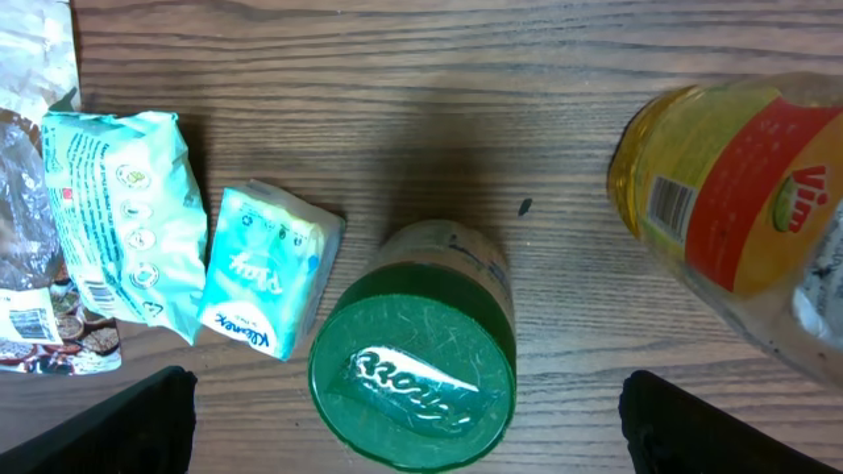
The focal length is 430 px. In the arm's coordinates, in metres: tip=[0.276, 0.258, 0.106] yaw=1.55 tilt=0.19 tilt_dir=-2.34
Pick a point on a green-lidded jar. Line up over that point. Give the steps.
Green-lidded jar: pixel (411, 362)
Going straight down, the gripper lands at: (431, 329)
Error right in the picture ≈ -0.006 m
Error up in the picture ≈ -0.011 m
Picture right, in the arm's axes = (cos(yaw), sin(yaw)) = (cos(1.55), sin(1.55)) = (0.021, 1.000)
Picture up, in the arm's axes = (-sin(yaw), cos(yaw)) = (-1.000, 0.021)
Move = error right * picture right + error up * picture up = -0.006 * (0.021, 1.000) + (-0.011) * (-1.000, 0.021) = (0.011, -0.006) m
Target = tip + move = (0.276, 0.258) + (0.011, -0.006) = (0.287, 0.252) m
Length of the move = sqrt(0.011^2 + (-0.006)^2) = 0.013 m
Already lined up (within 0.02 m)? 0.013 < 0.02, so yes
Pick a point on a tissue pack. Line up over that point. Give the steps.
Tissue pack: pixel (270, 269)
Going straight down, the gripper lands at: (431, 329)
Error right in the picture ≈ -0.081 m
Error up in the picture ≈ -0.011 m (measured parallel to the ground, though from here the point appears above the landing spot)
Picture right, in the arm's axes = (cos(yaw), sin(yaw)) = (cos(1.55), sin(1.55)) = (0.021, 1.000)
Picture up, in the arm's axes = (-sin(yaw), cos(yaw)) = (-1.000, 0.021)
Move = error right * picture right + error up * picture up = -0.081 * (0.021, 1.000) + (-0.011) * (-1.000, 0.021) = (0.009, -0.081) m
Target = tip + move = (0.276, 0.258) + (0.009, -0.081) = (0.285, 0.177) m
Length of the move = sqrt(0.009^2 + (-0.081)^2) = 0.081 m
Already lined up (within 0.02 m)? 0.081 >= 0.02, so no
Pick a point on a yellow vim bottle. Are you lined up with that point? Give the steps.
Yellow vim bottle: pixel (738, 198)
Going straight down, the gripper lands at: (431, 329)
Error right in the picture ≈ 0.069 m
Error up in the picture ≈ 0.041 m
Picture right, in the arm's axes = (cos(yaw), sin(yaw)) = (cos(1.55), sin(1.55)) = (0.021, 1.000)
Picture up, in the arm's axes = (-sin(yaw), cos(yaw)) = (-1.000, 0.021)
Move = error right * picture right + error up * picture up = 0.069 * (0.021, 1.000) + 0.041 * (-1.000, 0.021) = (-0.040, 0.070) m
Target = tip + move = (0.276, 0.258) + (-0.040, 0.070) = (0.236, 0.328) m
Length of the move = sqrt((-0.040)^2 + 0.070^2) = 0.081 m
Lined up (within 0.02 m)? 0.081 >= 0.02, so no
